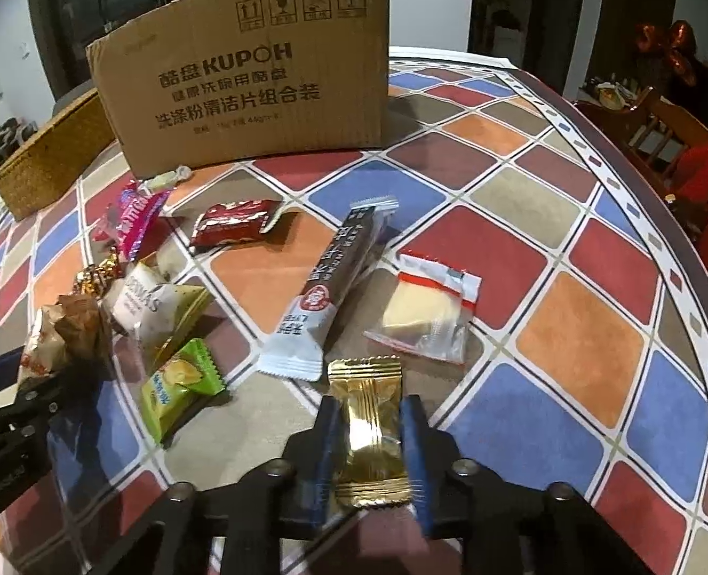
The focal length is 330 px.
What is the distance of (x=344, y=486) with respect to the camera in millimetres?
101

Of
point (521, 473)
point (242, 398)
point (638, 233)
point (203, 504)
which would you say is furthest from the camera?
point (638, 233)

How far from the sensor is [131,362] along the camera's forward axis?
0.142m

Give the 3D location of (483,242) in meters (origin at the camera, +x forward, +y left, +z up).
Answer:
(0.177, -0.073, 0.027)

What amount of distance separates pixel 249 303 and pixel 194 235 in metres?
0.062

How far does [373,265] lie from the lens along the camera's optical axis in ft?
0.554

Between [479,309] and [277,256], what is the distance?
0.359 feet

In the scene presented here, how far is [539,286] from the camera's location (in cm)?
15.5

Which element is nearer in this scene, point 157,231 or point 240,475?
point 240,475

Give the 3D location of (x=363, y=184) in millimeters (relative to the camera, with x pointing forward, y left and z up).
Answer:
(214, -6, 69)

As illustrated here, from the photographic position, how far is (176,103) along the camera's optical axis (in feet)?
0.642

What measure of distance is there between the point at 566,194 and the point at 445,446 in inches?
8.57

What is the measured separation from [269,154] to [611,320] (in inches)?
10.53

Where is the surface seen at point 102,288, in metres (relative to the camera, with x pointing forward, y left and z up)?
(0.172, 0.168, 0.004)

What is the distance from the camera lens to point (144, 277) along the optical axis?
140 millimetres

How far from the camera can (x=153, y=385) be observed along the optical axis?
0.123 m

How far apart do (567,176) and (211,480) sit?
12.45 inches

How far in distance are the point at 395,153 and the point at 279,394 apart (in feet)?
0.638

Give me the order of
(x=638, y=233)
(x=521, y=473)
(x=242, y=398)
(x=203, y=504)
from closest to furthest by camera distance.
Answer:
(x=203, y=504), (x=521, y=473), (x=242, y=398), (x=638, y=233)

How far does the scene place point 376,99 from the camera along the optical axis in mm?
205

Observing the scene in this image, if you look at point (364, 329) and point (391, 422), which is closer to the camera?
point (391, 422)

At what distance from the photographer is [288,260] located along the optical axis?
175mm

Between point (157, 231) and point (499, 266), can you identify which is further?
point (157, 231)
